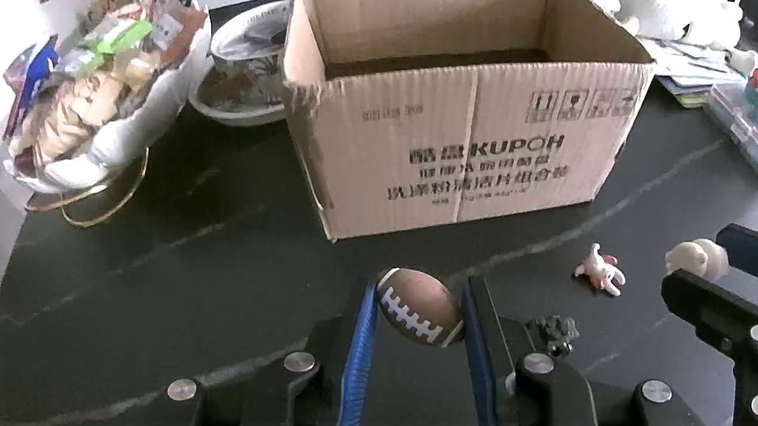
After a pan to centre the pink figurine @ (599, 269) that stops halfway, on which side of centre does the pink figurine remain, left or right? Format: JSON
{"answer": "right"}
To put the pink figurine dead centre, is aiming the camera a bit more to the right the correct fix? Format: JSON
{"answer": "yes"}
